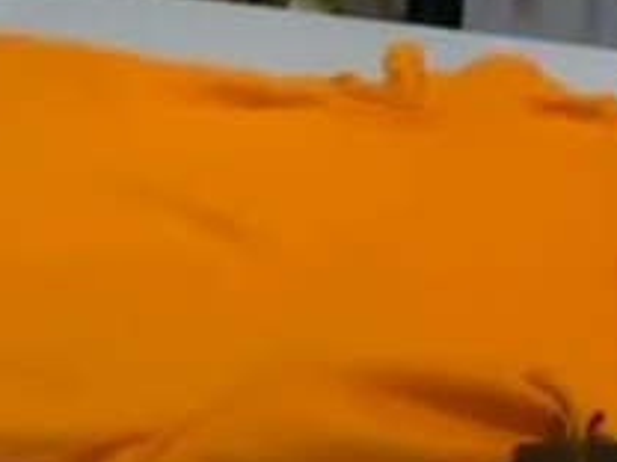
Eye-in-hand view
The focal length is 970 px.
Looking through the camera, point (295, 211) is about 0.482 metres away.
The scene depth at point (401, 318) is 0.392 metres.
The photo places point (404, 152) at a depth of 0.550 metres.
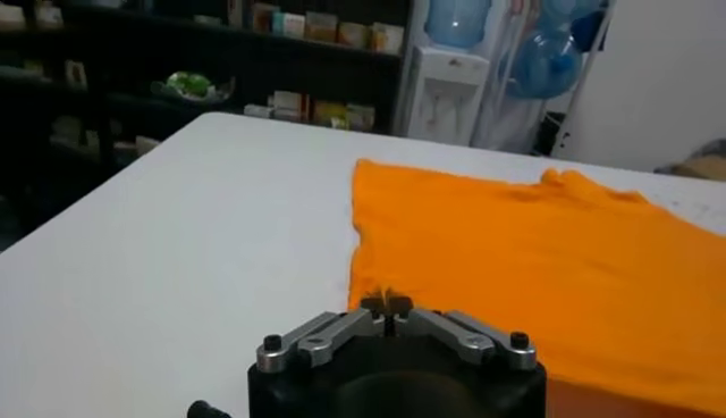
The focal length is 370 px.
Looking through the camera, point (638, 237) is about 0.502 metres away.
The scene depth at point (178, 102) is 1.771 metres.
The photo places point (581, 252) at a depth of 0.449 metres.
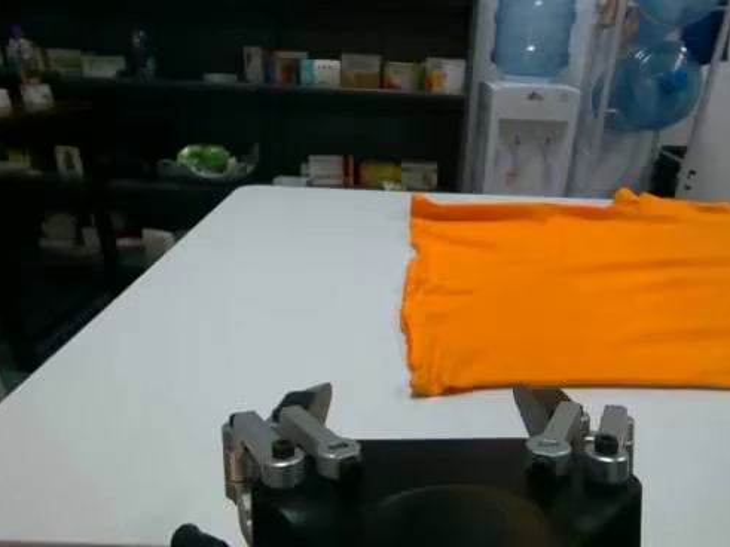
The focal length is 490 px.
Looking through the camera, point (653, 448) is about 0.285 metres away.
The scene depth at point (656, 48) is 1.560 metres.
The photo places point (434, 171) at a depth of 1.951 metres.
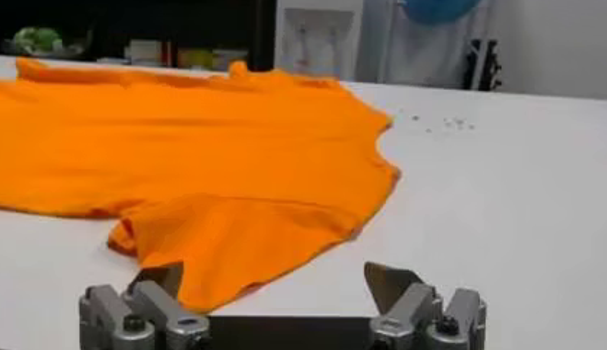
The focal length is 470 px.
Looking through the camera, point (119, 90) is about 0.664 metres away.
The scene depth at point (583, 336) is 0.308 metres.
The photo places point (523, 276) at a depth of 0.355 metres.
